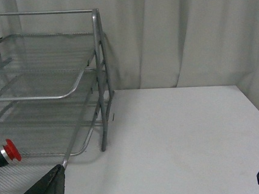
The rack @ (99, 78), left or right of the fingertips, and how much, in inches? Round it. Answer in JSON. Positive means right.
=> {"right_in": -3}
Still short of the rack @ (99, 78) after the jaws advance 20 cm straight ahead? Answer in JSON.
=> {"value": true}
